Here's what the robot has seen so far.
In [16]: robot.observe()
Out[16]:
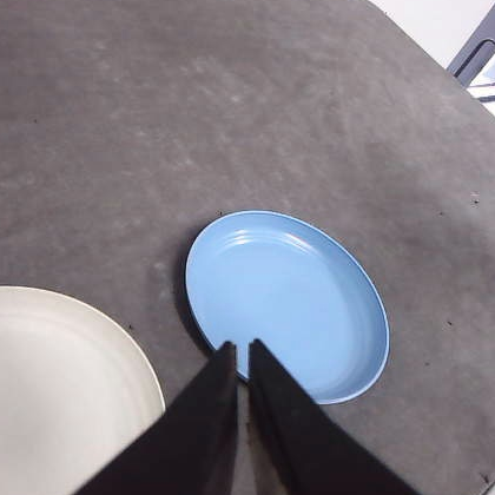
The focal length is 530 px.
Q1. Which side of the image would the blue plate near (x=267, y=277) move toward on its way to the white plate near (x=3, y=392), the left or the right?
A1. Left.

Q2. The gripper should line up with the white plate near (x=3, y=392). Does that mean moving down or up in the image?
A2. Down.

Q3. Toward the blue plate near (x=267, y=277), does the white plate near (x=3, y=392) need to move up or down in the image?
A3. Up.

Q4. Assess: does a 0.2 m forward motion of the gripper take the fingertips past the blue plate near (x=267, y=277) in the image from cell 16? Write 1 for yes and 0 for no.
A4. 0

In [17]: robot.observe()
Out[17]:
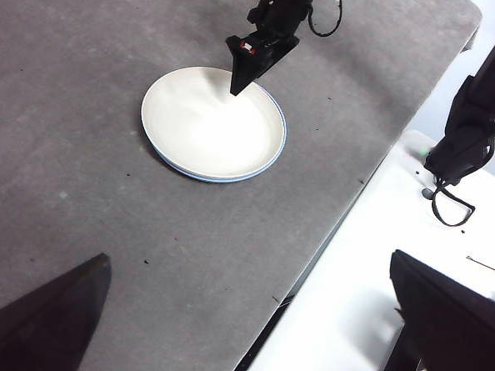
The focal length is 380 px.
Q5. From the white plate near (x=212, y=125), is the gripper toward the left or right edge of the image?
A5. Right.

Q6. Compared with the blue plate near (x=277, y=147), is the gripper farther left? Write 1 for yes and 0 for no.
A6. 1

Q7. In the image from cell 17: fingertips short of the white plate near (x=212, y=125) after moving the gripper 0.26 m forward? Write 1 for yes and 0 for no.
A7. 1

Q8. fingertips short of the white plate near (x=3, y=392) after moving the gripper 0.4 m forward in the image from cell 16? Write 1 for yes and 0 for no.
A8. 0

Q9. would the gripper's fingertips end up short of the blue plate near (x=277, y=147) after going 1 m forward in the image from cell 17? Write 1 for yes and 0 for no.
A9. 0

